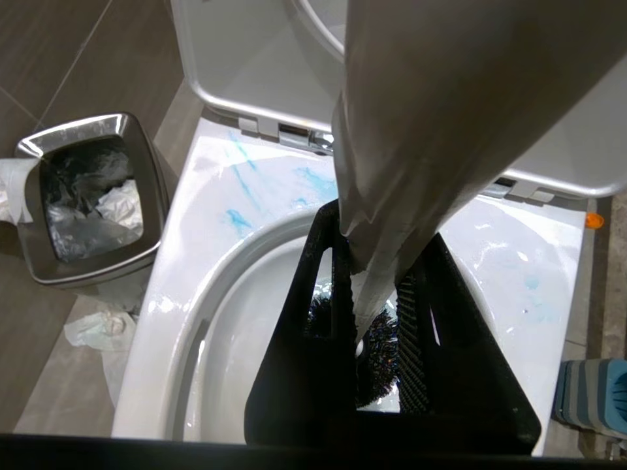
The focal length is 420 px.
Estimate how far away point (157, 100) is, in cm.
85.9
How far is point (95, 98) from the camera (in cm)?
68.6
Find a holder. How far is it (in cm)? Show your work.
Location: (618, 397)
Edge pixels: (613, 436), (623, 359)
Size in the image = sqrt((623 - 613)^2 + (436 - 359)^2) = 78 px
Real size ≈ 10.9 cm
Depth = focal length * real size / size in the image = 420 * 10.9 / 78 = 58.7 cm
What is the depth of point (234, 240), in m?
0.399
